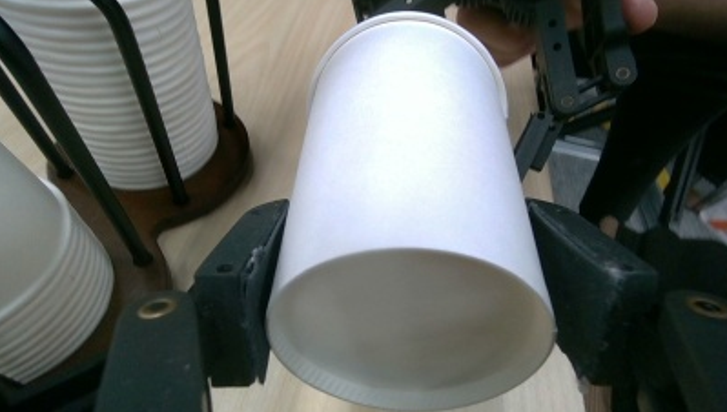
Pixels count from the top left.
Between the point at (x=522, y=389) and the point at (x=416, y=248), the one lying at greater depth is the point at (x=522, y=389).
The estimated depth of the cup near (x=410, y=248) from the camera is 0.060 m.
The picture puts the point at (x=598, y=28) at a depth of 0.155 m.
